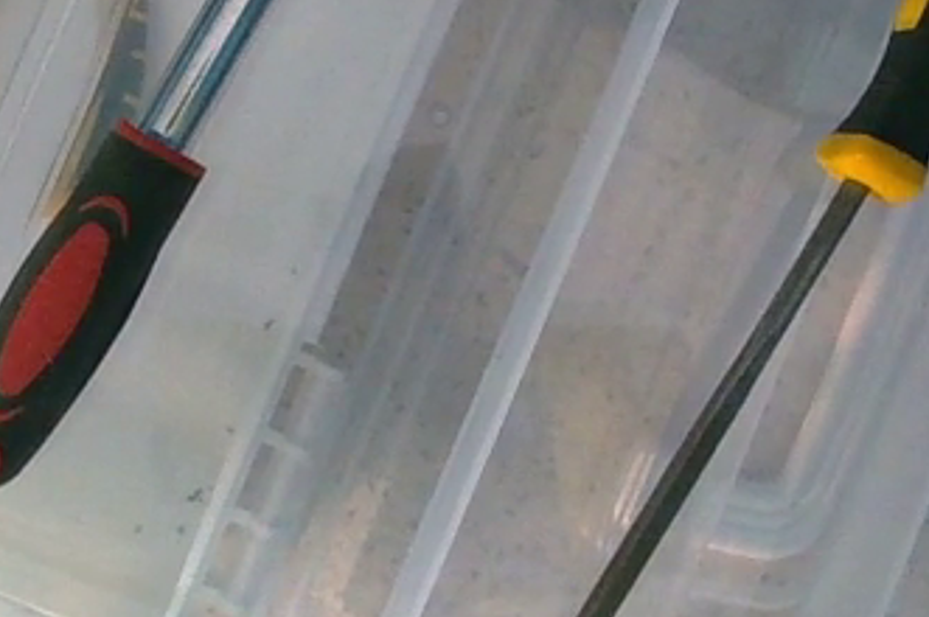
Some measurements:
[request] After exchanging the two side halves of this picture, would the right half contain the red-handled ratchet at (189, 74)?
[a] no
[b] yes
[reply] b
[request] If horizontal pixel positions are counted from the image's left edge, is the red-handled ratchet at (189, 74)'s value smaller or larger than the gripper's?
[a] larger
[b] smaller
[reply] b
